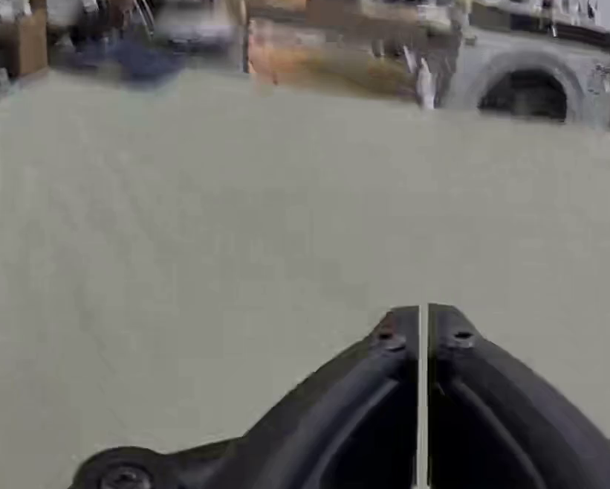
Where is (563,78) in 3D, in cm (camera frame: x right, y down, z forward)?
(89.8, -55.2, 119.8)

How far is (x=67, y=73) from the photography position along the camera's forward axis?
872 millimetres

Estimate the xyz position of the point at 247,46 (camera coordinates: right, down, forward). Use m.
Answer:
(-0.279, -0.829, 1.699)

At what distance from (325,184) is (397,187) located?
0.11m

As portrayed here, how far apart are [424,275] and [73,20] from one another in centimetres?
357.7

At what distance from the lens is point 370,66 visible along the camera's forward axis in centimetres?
180.2

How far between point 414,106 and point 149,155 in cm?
64.1

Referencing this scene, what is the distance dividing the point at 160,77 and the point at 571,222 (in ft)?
2.88

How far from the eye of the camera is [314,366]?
1.154 feet

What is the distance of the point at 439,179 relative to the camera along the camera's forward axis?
63.1cm

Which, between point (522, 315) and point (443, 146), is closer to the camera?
point (522, 315)

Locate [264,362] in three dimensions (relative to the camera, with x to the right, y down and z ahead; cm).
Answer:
(-3.6, 9.8, 35.1)

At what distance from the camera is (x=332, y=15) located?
135.7 cm

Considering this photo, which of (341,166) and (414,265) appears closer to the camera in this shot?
(414,265)

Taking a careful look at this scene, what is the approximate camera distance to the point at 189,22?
11.077 feet

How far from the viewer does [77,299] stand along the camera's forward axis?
0.38m

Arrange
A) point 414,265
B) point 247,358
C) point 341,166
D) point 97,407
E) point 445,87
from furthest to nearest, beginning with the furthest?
point 445,87 → point 341,166 → point 414,265 → point 247,358 → point 97,407

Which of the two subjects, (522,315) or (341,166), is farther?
(341,166)

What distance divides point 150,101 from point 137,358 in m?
0.60

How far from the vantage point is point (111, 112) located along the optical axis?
0.73 meters

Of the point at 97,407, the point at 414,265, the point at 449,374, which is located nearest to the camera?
the point at 449,374

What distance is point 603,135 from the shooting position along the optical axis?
861mm

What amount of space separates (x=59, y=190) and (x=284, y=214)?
0.30m
